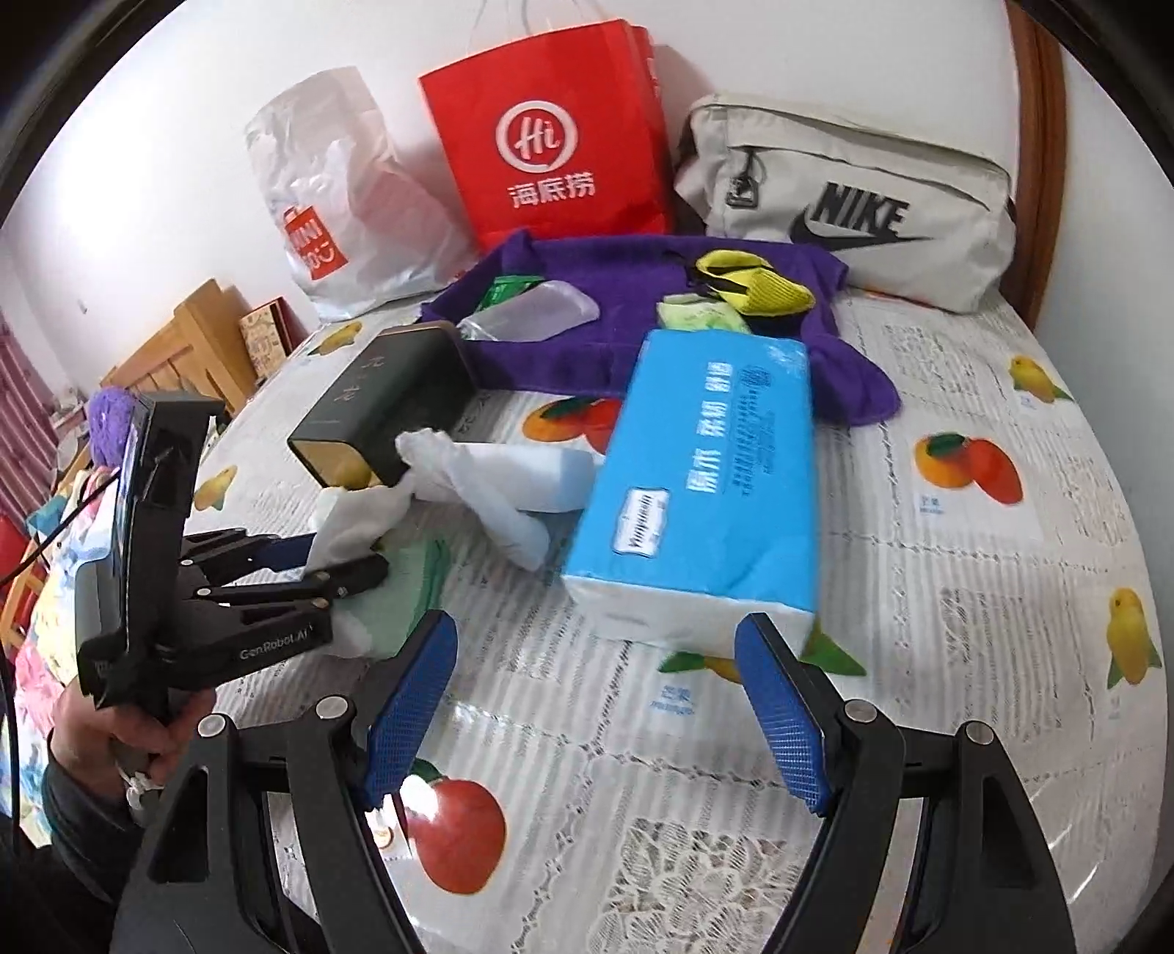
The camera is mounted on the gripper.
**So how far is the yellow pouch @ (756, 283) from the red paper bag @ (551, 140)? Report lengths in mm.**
276 mm

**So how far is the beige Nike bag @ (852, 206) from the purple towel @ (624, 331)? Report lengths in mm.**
244 mm

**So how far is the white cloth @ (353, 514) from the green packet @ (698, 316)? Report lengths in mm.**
250 mm

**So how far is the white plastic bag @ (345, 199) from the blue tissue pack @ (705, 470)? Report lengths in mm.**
473 mm

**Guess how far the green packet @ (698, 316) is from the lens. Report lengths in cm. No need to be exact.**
29 cm

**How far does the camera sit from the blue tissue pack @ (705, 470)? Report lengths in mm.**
164 mm

